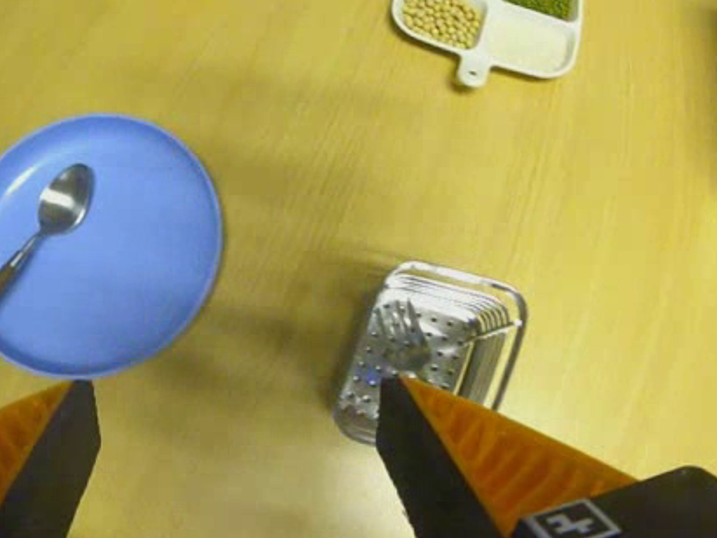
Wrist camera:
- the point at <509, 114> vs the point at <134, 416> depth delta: 0.068 m
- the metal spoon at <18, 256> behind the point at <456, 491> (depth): 0.236 m
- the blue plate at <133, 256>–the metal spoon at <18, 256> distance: 0.083 m
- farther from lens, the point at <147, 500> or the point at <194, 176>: the point at <194, 176>
